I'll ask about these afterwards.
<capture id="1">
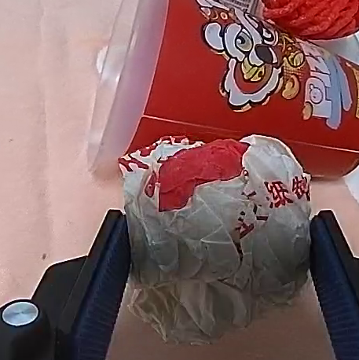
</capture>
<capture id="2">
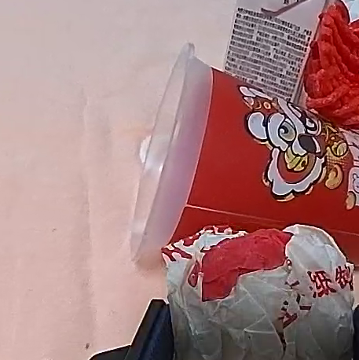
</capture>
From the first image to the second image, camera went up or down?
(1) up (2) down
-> (1) up
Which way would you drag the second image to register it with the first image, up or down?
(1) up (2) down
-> (1) up
